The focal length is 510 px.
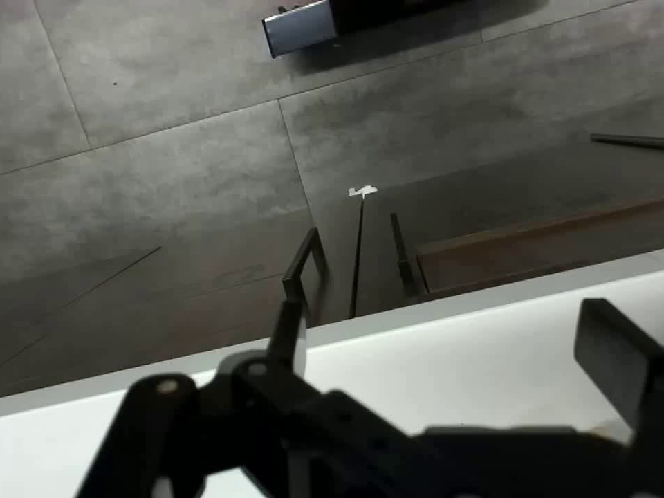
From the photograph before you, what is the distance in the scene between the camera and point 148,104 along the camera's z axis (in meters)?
1.183

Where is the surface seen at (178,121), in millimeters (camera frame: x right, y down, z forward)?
(-354, -295, 1187)

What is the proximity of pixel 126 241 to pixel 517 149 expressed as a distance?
3.145 feet

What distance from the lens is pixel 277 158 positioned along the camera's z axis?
118.5 cm

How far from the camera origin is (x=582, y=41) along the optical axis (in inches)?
41.85

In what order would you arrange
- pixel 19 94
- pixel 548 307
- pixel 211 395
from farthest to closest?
pixel 19 94 > pixel 548 307 > pixel 211 395

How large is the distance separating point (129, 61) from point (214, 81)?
7.77 inches

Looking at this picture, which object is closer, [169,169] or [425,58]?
[425,58]

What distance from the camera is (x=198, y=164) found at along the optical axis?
1208 millimetres

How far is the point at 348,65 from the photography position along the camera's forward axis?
1.118 metres

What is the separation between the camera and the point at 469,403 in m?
0.355

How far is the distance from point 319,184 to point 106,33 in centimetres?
57.9

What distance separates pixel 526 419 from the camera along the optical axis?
1.165 feet

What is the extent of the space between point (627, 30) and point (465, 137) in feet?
1.282

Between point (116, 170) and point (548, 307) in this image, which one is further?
point (116, 170)

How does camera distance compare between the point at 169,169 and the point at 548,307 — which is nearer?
the point at 548,307

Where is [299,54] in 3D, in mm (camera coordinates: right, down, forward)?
(-72, -427, 1121)

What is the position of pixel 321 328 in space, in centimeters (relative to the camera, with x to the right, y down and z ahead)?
(-0.7, 5.9, 37.2)

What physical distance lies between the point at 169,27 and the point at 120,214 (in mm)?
453

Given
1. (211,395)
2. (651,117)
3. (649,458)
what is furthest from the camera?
(651,117)

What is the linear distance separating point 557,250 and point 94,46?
1112mm

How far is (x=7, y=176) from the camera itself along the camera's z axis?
1.268 metres

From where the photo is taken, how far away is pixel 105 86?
118.5 centimetres
